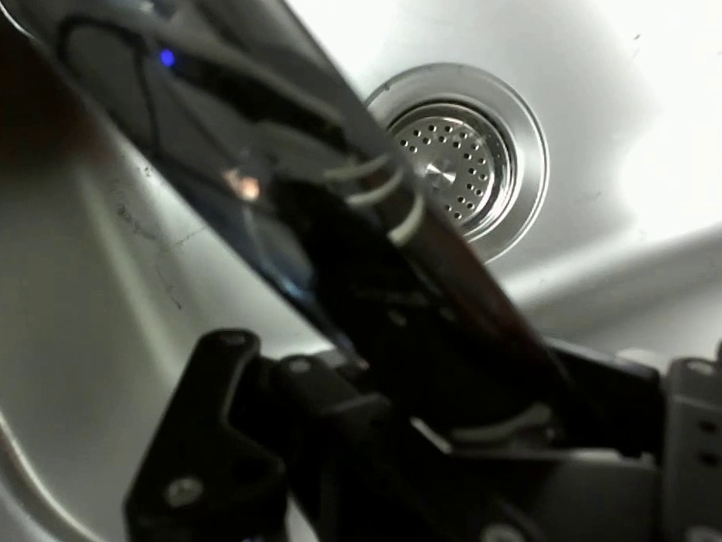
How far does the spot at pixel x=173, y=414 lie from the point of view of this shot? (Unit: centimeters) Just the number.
10.0
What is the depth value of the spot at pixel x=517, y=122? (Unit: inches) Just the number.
14.3
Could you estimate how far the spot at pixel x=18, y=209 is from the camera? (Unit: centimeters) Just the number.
26.9
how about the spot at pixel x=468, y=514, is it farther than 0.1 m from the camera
no
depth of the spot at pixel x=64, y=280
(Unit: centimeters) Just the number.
28.3
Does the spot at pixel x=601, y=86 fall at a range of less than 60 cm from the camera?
yes
